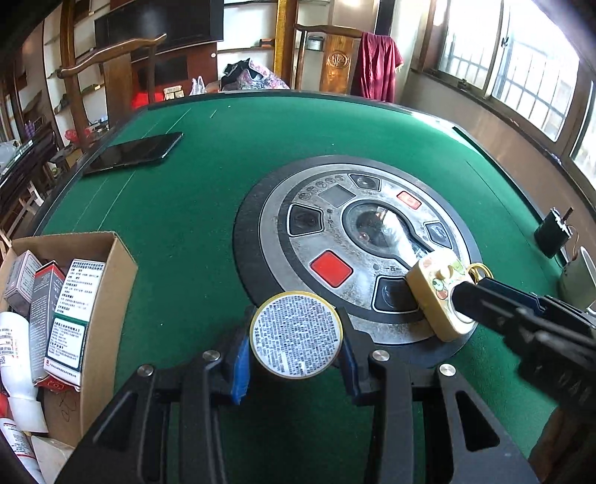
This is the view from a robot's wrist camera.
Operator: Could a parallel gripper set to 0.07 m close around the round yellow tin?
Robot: yes
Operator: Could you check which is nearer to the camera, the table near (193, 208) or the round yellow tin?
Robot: the round yellow tin
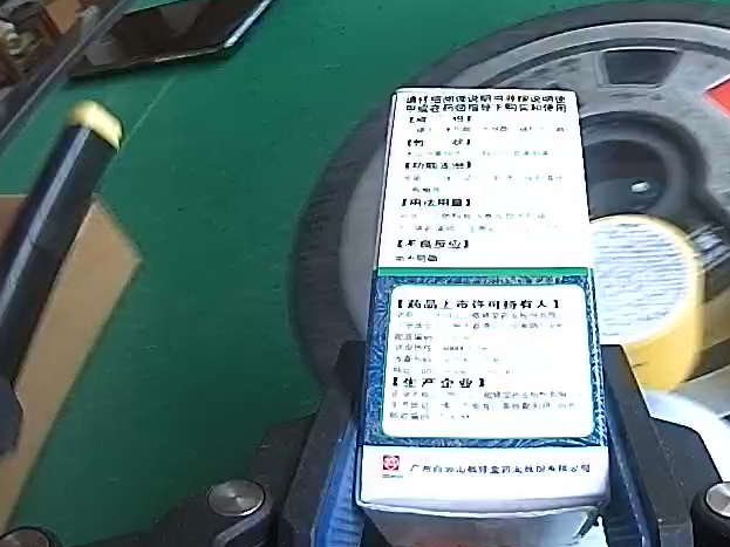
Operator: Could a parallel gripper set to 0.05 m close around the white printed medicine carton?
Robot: yes
